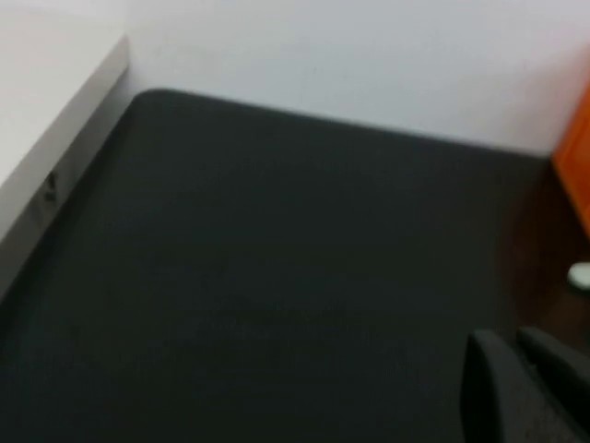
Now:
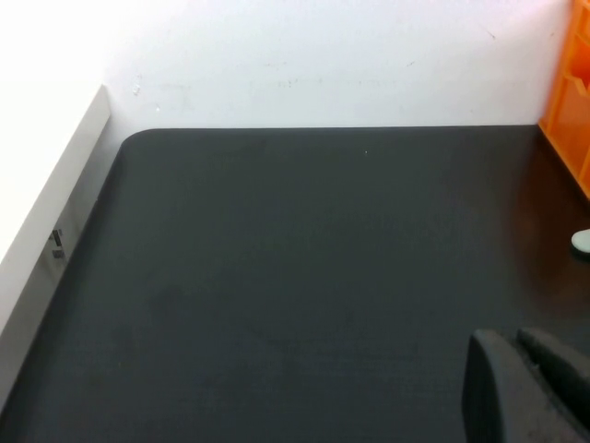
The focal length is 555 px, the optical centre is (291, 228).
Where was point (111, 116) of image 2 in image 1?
[128, 68]
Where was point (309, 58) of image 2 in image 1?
[339, 48]
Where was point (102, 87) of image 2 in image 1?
[124, 37]
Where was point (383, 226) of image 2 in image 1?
[386, 227]
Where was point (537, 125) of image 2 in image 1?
[551, 157]
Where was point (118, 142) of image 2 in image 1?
[131, 95]
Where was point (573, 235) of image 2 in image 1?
[572, 266]
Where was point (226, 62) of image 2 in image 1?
[255, 35]
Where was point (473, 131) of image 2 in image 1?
[487, 151]
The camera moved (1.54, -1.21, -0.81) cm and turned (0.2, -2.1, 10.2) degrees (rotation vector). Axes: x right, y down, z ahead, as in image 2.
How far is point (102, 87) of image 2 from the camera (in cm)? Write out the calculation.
Match in image 1: (124, 37)
Lens distortion: small
Corrected for the turn = (124, 37) rotated by (-0.2, 2.1, -10.2) degrees = (116, 72)
Parallax in y = 72 - 87 = -15 px
Pixels from centre = 72 - 228 = -156 px
Depth = (focal length * move down - pixels from centre * move ahead) / parallax = (555 * (-1.21) - (-156) * (-0.81)) / (-15) = (-671.55 - 126.36) / (-15) = -797.91 / (-15) = 53.2 cm
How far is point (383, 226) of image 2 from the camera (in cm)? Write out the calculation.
Match in image 1: (386, 227)
Lens distortion: small
Corrected for the turn = (386, 227) rotated by (-0.2, 2.1, -10.2) degrees = (405, 210)
Parallax in x = 405 - 383 = 22 px
Pixels from centre = 405 - 291 = 114 px
Depth = (focal length * move right - pixels from centre * move ahead) / parallax = (555 * 1.54 - 114 * (-0.81)) / 22 = (854.7 - (-92.34)) / 22 = 947.04 / 22 = 43.0 cm
